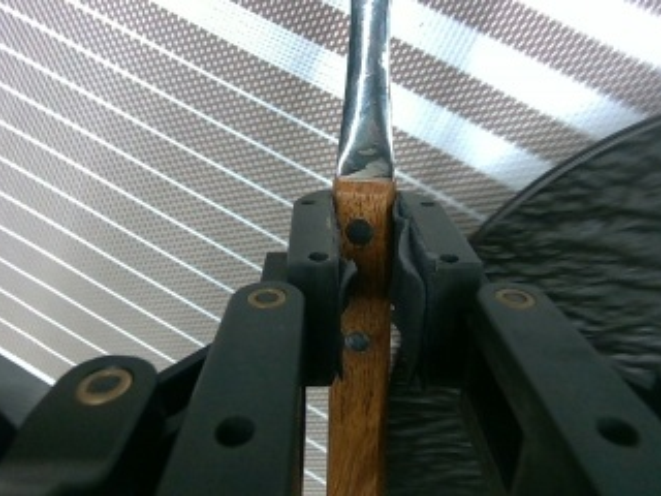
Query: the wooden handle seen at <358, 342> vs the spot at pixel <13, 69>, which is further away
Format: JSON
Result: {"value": "spot at pixel <13, 69>"}
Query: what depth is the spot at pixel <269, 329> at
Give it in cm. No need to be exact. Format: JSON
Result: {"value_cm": 7}
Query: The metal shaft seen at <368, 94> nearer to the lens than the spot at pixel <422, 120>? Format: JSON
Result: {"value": true}
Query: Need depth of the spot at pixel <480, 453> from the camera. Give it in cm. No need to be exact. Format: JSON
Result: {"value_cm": 7}
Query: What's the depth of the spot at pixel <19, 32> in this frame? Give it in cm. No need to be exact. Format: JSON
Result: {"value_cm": 16}
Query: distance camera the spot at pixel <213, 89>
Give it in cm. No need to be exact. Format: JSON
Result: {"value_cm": 15}
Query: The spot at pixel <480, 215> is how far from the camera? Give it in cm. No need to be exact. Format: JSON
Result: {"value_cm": 14}
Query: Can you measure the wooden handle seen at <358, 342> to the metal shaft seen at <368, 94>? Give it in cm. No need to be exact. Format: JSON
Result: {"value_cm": 6}
